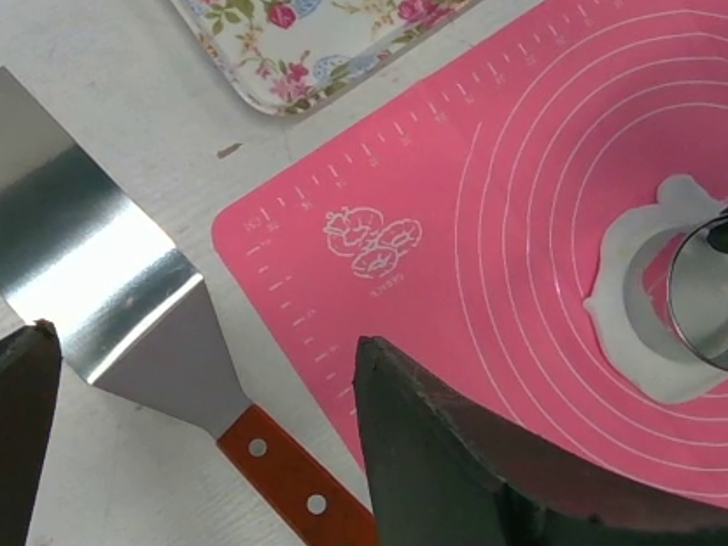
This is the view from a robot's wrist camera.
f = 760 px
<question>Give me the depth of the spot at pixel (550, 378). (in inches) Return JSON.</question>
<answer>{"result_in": 15.0}</answer>
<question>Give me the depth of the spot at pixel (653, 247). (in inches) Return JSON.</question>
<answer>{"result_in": 15.6}</answer>
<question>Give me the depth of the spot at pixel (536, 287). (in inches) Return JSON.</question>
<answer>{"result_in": 15.1}</answer>
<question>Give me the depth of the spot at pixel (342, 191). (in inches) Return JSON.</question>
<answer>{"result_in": 14.1}</answer>
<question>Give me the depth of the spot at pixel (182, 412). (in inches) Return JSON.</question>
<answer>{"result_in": 12.7}</answer>
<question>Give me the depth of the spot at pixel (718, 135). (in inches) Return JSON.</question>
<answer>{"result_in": 16.3}</answer>
